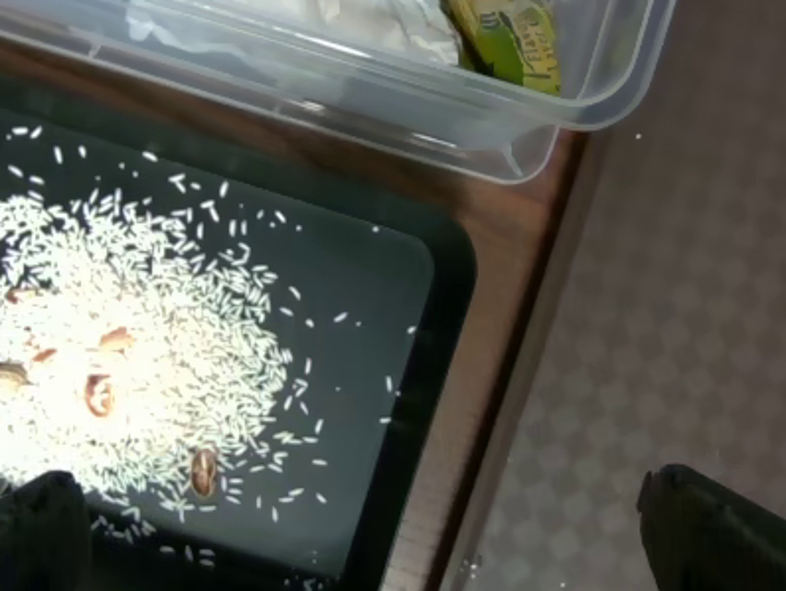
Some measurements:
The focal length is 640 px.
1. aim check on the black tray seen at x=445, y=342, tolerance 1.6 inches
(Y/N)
N
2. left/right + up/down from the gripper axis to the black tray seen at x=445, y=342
It's 1.4 inches to the right and 2.9 inches down in the gripper's frame.
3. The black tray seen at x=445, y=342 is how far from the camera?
Close to 10.8 inches.
